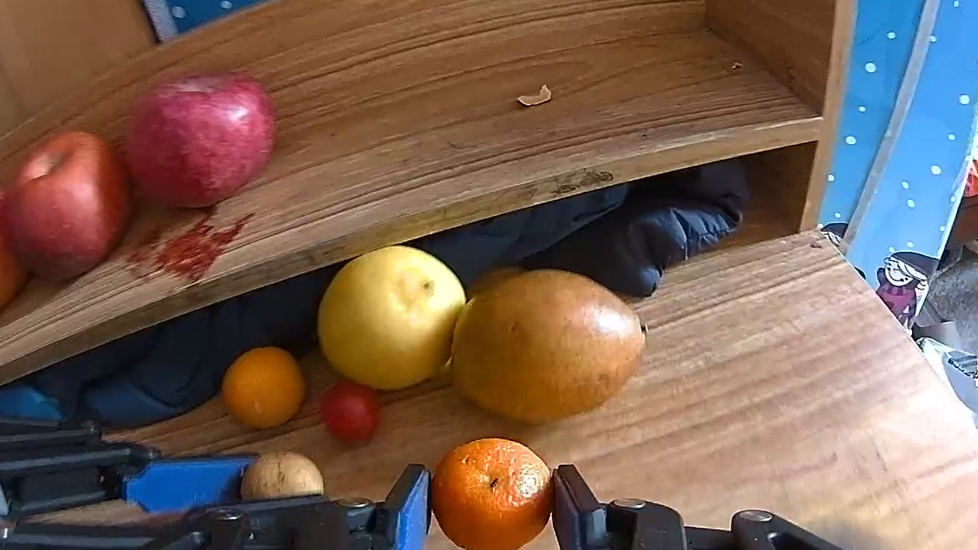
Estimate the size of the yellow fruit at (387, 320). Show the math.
True span ≈ 5.5 cm
Edges: (369, 386), (408, 247)
Apparent span = √((408 - 369)² + (386 - 247)²) = 144 px
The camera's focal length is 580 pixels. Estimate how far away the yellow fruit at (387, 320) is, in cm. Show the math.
Depth = focal length · true span / apparent span = 580 · 5.5 / 144 = 22.2 cm
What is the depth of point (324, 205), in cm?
22.2
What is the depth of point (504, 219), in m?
0.24
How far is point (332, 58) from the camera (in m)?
0.25
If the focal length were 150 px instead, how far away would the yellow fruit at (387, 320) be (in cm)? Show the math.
Depth = focal length · true span / apparent span = 150 · 5.5 / 144 = 5.7 cm
